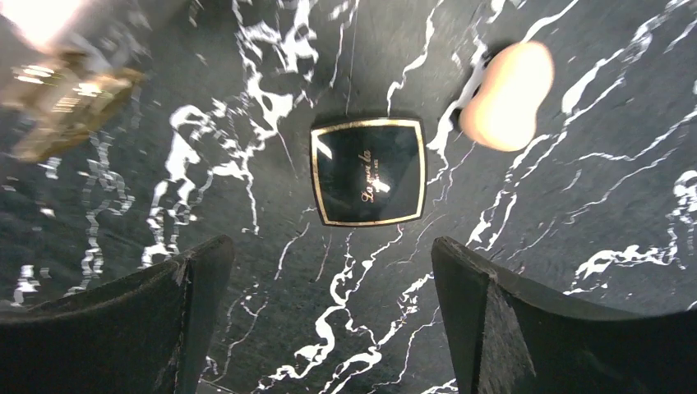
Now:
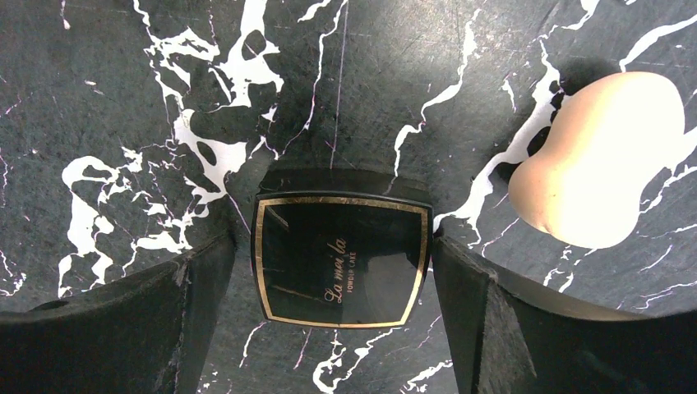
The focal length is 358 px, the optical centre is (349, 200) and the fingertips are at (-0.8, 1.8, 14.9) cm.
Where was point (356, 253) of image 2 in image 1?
[378, 160]
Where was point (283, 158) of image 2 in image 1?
[316, 107]
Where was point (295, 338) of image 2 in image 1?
[318, 251]
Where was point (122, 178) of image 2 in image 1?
[210, 121]
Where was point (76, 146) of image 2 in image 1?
[184, 99]
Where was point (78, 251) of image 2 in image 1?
[171, 177]
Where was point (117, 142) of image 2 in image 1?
[209, 95]
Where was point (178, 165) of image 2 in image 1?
[248, 111]
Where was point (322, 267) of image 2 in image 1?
[357, 174]
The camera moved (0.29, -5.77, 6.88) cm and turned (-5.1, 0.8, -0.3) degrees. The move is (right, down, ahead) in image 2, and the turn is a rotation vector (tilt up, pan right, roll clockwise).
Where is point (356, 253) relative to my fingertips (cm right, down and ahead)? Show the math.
In image 1: (378, 160)
Lens distortion: small
Corrected for the turn = (378, 160) rotated by (5.1, -0.8, 0.3) degrees = (374, 128)
Parallax in y = 128 - 253 = -125 px
Pixels from centre = 128 - 200 = -72 px
Depth = (focal length * move down - pixels from centre * move ahead) / parallax = (358 * (-5.77) - (-72) * 6.88) / (-125) = (-2065.66 - (-495.36)) / (-125) = -1570.3 / (-125) = 12.6 cm
Right of the camera = (x - centre x) * depth / focal length = (356 - 349) * 12.6 / 358 = 0.2 cm
Down from the camera = (y - centre y) * depth / focal length = (253 - 200) * 12.6 / 358 = 1.9 cm
From the fingertips = (right, down, depth) - fingertips = (0.2, 1.9, 12.6) - (-0.8, 1.8, 14.9) = (1.0, 0.1, -2.3) cm
Would the fingertips close on that exact spot? maybe
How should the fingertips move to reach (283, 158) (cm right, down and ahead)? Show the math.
In image 1: (316, 107)
Lens distortion: small
Corrected for the turn = (316, 107) rotated by (5.1, -0.8, 0.3) degrees = (311, 72)
Parallax in y = 72 - 158 = -86 px
Pixels from centre = 72 - 200 = -128 px
Depth = (focal length * move down - pixels from centre * move ahead) / parallax = (358 * (-5.77) - (-128) * 6.88) / (-86) = (-2065.66 - (-880.64)) / (-86) = -1185.02 / (-86) = 13.8 cm
Right of the camera = (x - centre x) * depth / focal length = (283 - 349) * 13.8 / 358 = -2.5 cm
Down from the camera = (y - centre y) * depth / focal length = (158 - 200) * 13.8 / 358 = -1.6 cm
From the fingertips = (right, down, depth) - fingertips = (-2.5, -1.6, 13.8) - (-0.8, 1.8, 14.9) = (-1.7, -3.4, -1.1) cm
Would the fingertips close on that exact spot? no
